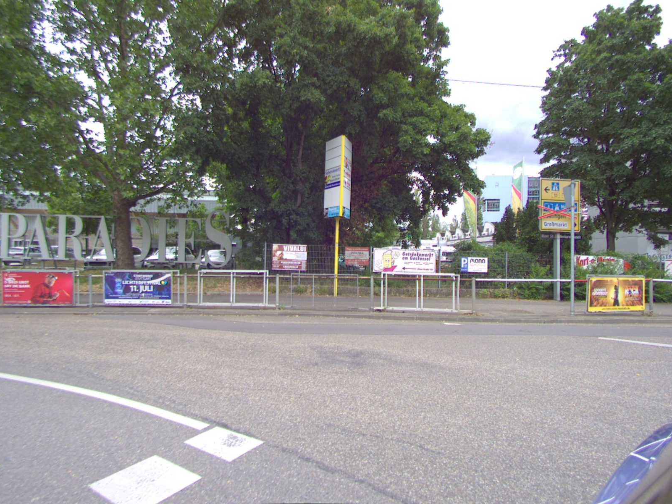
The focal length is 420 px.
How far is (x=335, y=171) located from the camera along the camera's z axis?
535 inches

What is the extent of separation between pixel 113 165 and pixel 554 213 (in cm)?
1433

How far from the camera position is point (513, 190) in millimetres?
28385

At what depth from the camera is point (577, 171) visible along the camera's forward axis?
1734 cm

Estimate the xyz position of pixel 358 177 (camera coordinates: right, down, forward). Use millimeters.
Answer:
(879, -2902, 16997)

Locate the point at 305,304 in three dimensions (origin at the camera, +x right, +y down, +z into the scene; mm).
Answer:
(-906, 1458, 12113)

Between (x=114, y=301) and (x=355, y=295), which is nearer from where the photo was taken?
(x=114, y=301)

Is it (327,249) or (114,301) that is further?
(327,249)

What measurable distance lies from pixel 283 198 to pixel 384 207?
3865mm

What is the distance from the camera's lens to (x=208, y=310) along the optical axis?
11024mm

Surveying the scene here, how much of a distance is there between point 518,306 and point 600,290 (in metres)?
2.08

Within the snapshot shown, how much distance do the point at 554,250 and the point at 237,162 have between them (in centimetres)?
1220

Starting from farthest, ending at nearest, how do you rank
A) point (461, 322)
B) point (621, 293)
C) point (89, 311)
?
point (621, 293) > point (89, 311) > point (461, 322)

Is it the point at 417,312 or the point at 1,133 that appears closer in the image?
the point at 417,312

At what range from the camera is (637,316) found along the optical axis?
10938mm

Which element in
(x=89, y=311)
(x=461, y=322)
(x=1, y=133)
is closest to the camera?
(x=461, y=322)

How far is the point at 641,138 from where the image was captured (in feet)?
49.0

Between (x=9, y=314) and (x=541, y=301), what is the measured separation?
1545 centimetres

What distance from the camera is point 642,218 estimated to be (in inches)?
712

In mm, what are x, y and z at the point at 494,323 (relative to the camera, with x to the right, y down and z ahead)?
(3579, 1561, 9729)

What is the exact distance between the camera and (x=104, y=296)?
11006mm

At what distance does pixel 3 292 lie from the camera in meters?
10.6

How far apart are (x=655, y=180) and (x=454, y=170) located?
767 centimetres
